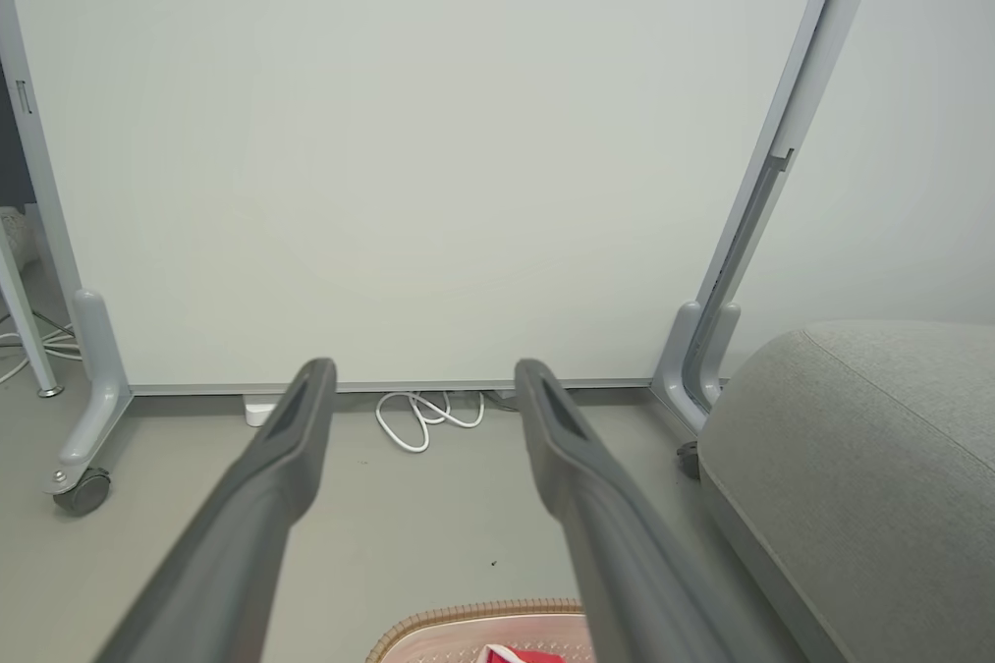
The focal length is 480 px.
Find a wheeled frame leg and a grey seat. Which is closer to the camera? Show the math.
Wheeled frame leg: pixel (78, 484), depth ≈ 60.9 cm
Grey seat: pixel (886, 440), depth ≈ 42.3 cm
Depths: 42.3 < 60.9
Closer: grey seat
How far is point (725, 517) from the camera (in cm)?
61.8
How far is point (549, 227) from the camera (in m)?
0.711
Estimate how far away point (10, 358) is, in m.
0.900
